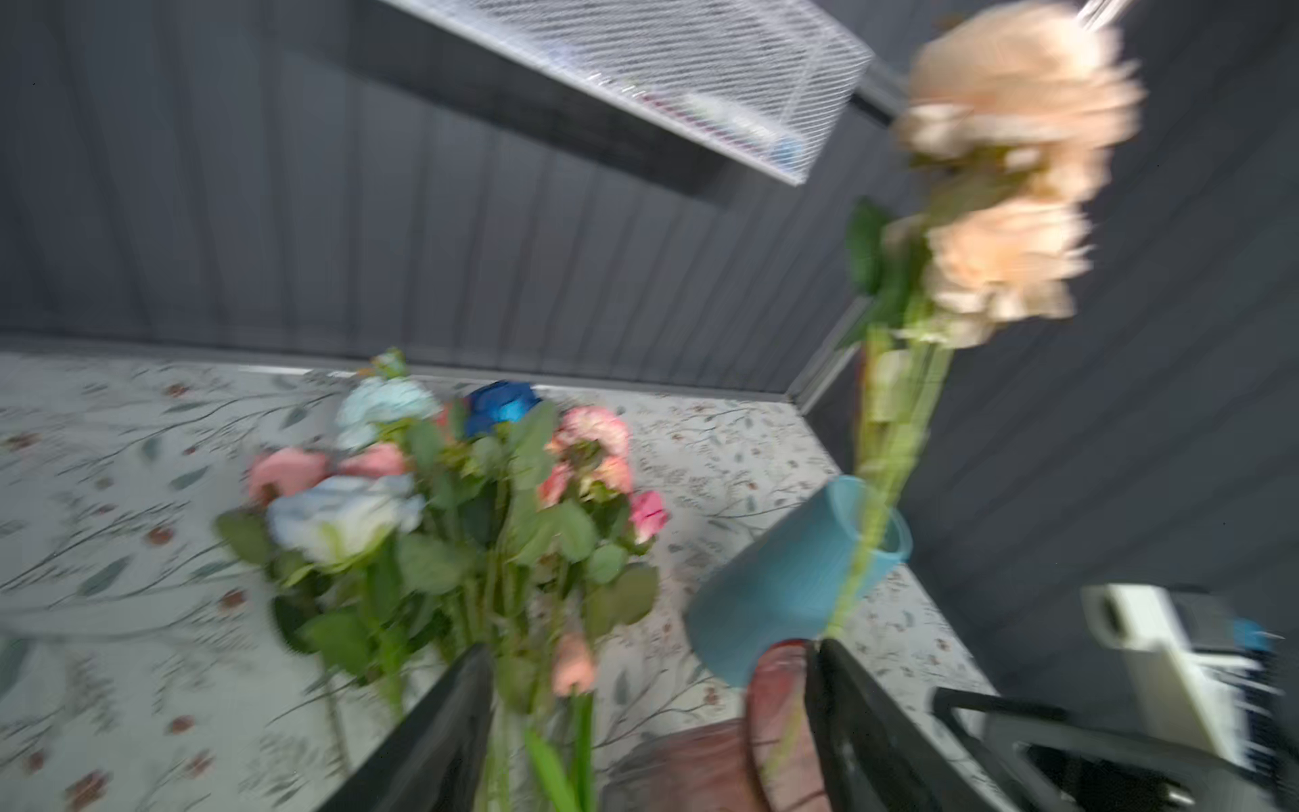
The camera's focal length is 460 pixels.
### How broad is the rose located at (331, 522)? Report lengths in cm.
5.3 cm

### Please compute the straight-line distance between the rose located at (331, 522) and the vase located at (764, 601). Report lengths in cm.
32.0 cm

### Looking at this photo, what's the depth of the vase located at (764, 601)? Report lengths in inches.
14.7 in

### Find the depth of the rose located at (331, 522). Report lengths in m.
0.291 m

